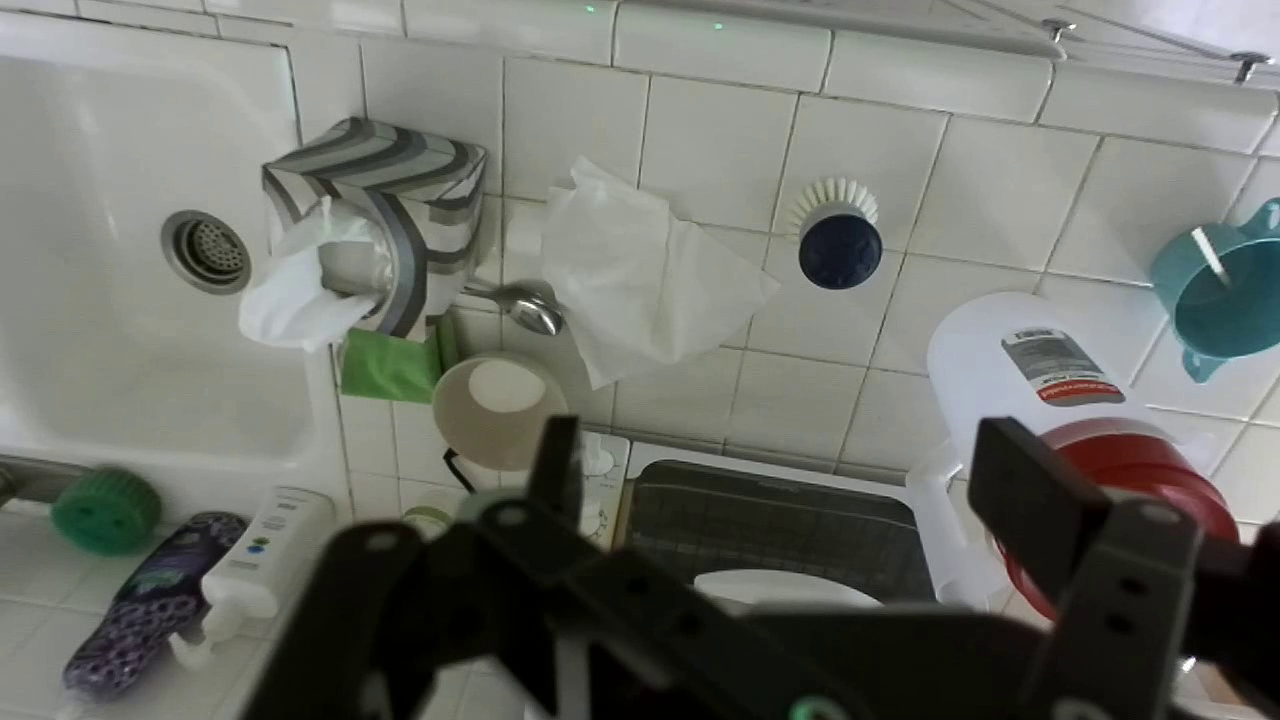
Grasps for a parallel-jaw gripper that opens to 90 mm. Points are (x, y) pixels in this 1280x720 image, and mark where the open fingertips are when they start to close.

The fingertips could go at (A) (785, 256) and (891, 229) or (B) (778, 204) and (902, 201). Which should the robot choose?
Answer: A

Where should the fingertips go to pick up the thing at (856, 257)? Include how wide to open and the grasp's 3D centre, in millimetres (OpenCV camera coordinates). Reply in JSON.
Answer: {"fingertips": [[785, 257], [889, 223]], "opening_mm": 79, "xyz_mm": [147, -91, 555]}

